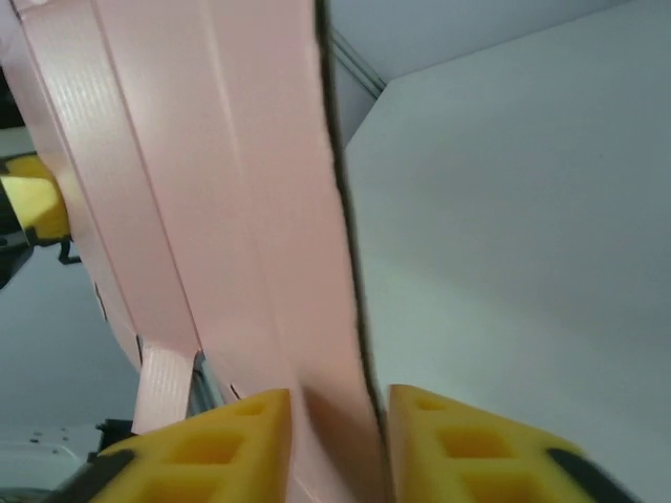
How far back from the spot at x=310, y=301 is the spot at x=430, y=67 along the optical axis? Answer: about 67.0 cm
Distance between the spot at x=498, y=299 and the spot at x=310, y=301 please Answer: about 31.8 cm
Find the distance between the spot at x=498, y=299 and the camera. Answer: about 37.0 cm
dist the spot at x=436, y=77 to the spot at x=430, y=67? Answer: about 5.6 cm
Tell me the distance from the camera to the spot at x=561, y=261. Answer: about 34.4 cm
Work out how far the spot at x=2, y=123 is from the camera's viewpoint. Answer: about 26.9 cm
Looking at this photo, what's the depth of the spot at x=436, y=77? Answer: about 72.0 cm
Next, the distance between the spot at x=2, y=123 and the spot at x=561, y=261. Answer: about 42.8 cm
